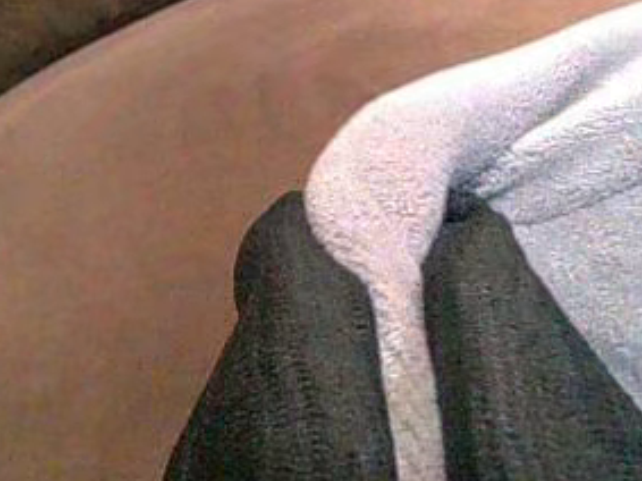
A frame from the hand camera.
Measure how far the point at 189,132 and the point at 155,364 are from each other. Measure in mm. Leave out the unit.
166
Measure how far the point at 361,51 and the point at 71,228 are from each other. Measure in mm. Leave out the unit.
210
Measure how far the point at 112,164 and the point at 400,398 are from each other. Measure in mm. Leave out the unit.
456
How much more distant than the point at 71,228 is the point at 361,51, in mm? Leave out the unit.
96
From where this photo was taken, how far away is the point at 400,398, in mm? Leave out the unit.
74
